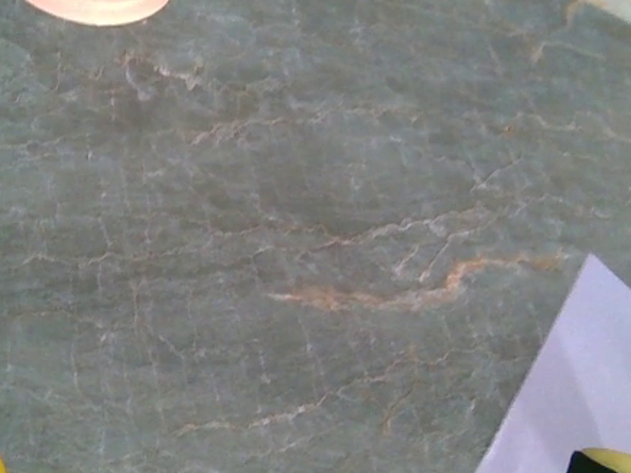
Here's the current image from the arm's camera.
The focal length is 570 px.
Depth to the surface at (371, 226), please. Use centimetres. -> I'd estimate 28.7 centimetres.
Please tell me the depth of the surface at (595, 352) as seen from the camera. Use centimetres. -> About 30.7 centimetres.
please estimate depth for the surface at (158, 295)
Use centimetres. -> It's 22.9 centimetres away.
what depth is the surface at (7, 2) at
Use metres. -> Depth: 0.265 metres.
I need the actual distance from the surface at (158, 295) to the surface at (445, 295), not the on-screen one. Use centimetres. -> I get 14.0 centimetres.
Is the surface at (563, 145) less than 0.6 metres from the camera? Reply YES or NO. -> YES.
